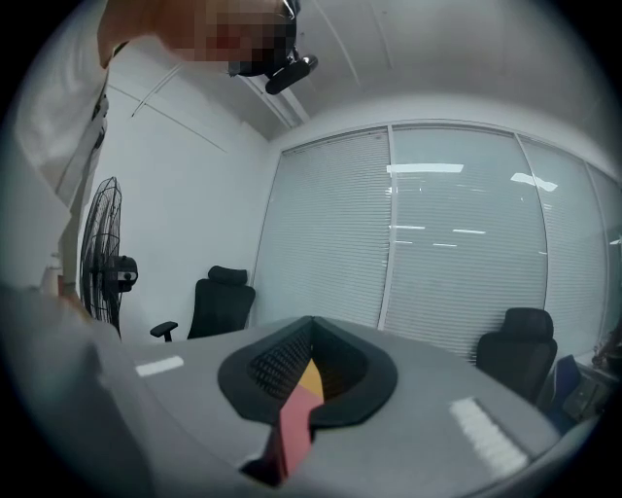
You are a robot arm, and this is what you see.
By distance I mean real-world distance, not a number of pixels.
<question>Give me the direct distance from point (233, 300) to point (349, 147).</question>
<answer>~1568 mm.</answer>
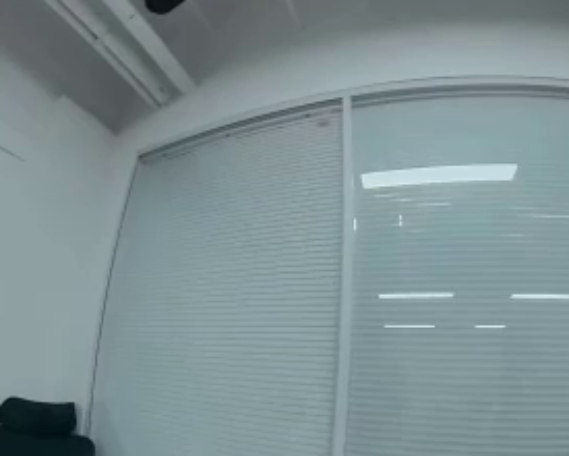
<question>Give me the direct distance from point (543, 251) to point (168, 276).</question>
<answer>~1322 mm.</answer>
